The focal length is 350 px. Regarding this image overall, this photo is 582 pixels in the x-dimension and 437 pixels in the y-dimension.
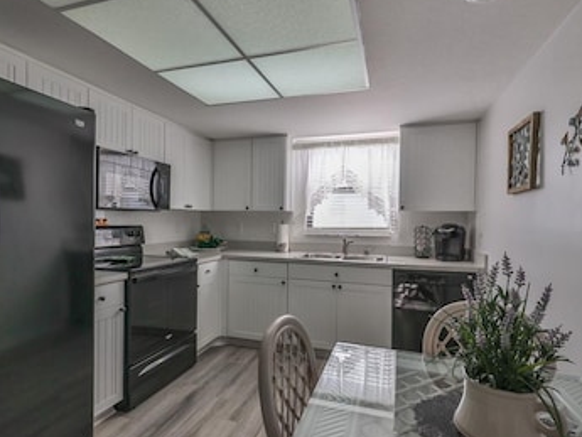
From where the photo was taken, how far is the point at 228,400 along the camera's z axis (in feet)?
7.76

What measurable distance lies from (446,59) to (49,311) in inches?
92.5

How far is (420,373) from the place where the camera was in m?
1.24

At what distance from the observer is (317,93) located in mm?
2528

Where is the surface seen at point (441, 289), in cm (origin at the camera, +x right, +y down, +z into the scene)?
(122, 58, 288)

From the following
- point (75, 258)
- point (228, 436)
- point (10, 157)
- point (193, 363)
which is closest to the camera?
point (10, 157)

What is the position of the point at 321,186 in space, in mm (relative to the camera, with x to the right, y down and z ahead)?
(319, -344, 3850)

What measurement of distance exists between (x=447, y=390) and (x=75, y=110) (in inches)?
73.0

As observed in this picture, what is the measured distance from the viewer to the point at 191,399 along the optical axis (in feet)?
7.76

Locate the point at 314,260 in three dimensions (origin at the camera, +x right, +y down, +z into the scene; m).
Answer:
(0.20, 0.39, 3.19)

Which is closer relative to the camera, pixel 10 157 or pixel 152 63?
pixel 10 157

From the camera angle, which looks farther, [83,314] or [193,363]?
[193,363]

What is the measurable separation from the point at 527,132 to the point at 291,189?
2.30 metres

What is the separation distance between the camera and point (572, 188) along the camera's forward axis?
1.44 metres

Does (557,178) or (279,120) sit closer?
(557,178)

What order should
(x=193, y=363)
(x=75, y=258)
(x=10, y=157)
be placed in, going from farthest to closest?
(x=193, y=363), (x=75, y=258), (x=10, y=157)

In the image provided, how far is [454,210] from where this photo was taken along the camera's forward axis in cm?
323

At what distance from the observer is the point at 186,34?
171cm

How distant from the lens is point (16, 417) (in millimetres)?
1321

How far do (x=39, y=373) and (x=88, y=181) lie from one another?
0.85 m

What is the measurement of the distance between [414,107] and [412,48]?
1022 millimetres

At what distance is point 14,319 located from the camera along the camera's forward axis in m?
1.31

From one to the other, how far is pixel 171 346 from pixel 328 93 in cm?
218
